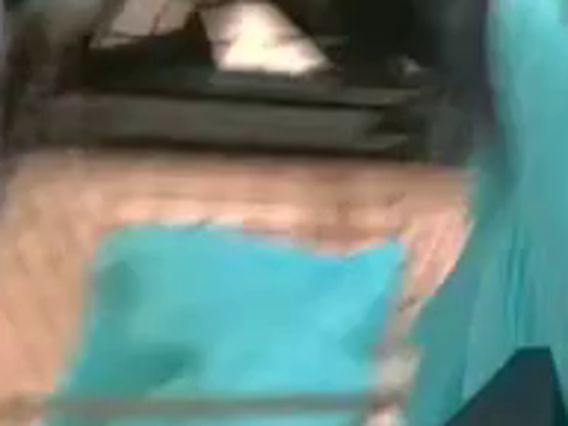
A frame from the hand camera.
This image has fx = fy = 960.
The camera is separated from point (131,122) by 23 inches.
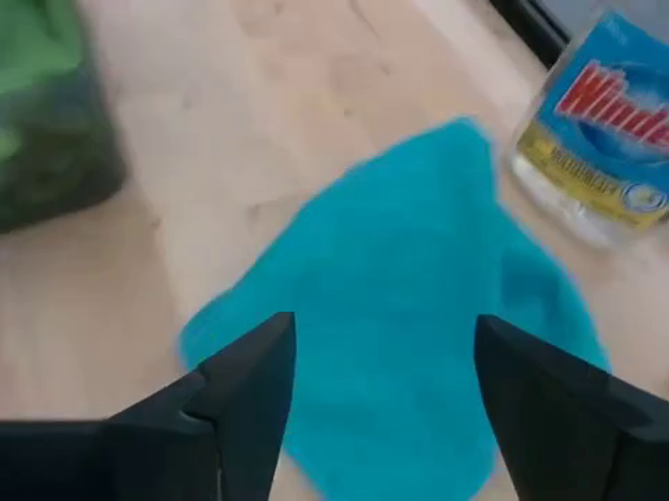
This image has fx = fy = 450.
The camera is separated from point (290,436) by 8 inches.
